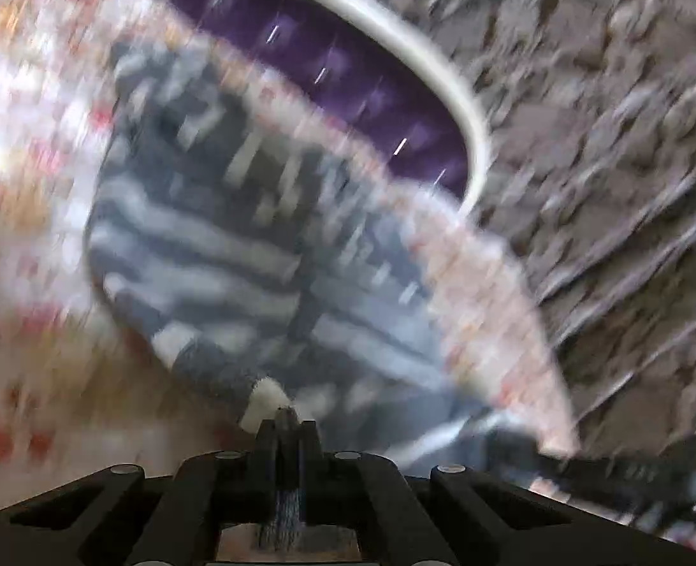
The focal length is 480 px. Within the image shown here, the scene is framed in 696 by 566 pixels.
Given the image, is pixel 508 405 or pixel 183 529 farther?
pixel 508 405

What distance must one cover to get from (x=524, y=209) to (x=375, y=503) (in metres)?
0.92

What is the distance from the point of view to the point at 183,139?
30.7 cm

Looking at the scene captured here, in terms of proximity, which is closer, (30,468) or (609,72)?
(30,468)

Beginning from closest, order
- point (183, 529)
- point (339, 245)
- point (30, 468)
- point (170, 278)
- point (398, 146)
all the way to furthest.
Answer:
1. point (183, 529)
2. point (30, 468)
3. point (170, 278)
4. point (339, 245)
5. point (398, 146)

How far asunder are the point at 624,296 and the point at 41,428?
1012 mm

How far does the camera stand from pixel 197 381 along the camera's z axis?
0.20 meters

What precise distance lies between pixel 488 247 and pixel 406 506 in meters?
0.87

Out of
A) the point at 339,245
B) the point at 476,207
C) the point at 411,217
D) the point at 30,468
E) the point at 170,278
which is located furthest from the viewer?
the point at 476,207

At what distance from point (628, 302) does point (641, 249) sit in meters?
0.11

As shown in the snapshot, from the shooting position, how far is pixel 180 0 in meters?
0.55

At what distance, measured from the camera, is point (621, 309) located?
0.88 meters

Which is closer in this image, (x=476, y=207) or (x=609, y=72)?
(x=609, y=72)

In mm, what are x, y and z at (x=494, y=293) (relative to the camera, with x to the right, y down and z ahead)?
(248, 14, 778)

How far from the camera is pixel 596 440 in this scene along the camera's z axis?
771 mm

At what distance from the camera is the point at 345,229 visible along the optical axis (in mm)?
393

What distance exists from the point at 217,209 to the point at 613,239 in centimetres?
84.7

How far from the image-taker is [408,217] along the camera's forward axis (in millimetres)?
652

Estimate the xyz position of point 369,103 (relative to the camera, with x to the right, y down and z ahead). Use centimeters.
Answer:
(3.9, -27.6, 69.8)

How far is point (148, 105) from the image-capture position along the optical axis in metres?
0.30

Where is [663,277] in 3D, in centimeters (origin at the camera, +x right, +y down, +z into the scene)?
(66.3, -2.7, 83.3)

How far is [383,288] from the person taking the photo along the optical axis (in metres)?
0.39

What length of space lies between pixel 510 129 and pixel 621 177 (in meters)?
0.26
